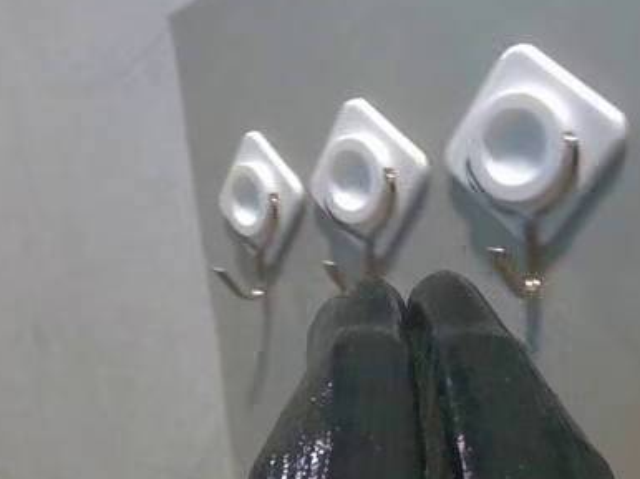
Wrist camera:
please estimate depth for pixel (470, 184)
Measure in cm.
Roughly 18.3 centimeters
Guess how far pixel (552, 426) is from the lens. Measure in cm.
Roughly 6.3 centimeters
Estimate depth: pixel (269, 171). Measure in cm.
Roughly 24.8 centimeters
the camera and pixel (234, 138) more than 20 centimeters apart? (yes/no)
Yes
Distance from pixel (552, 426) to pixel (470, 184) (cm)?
Roughly 12.5 centimeters
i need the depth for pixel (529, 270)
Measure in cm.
Roughly 17.7 centimeters
